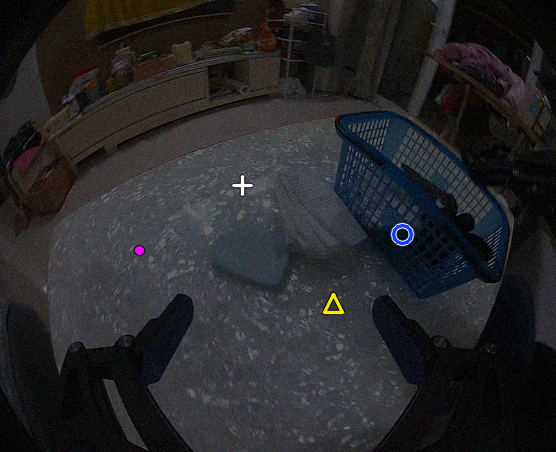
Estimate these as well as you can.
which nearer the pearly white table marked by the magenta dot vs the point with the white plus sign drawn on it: pearly white table marked by the magenta dot
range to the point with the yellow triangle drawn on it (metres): 0.241
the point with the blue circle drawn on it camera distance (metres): 0.219
